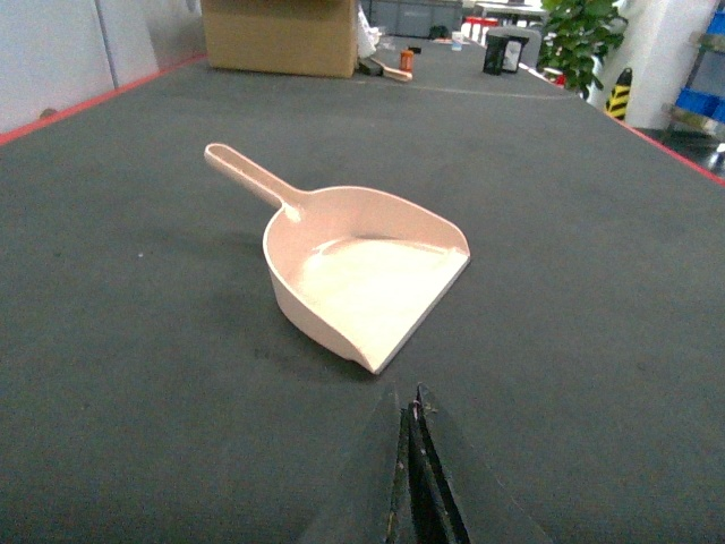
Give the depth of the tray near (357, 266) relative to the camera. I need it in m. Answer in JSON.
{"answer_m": 0.504}
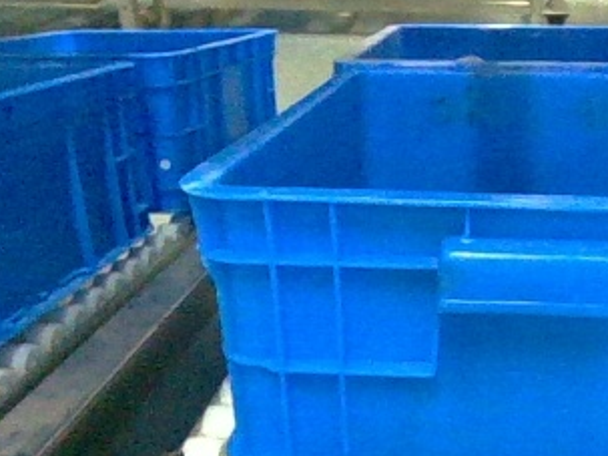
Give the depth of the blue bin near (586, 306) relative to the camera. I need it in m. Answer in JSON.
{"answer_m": 0.290}
